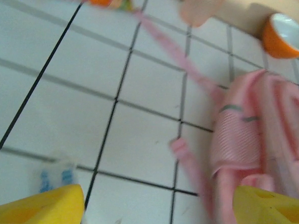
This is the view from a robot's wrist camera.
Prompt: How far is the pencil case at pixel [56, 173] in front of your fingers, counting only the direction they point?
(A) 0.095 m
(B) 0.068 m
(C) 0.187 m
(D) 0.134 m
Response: A

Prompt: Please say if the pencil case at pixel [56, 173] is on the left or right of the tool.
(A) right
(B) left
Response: B

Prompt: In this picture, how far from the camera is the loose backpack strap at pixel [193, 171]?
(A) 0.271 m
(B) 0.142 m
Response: A

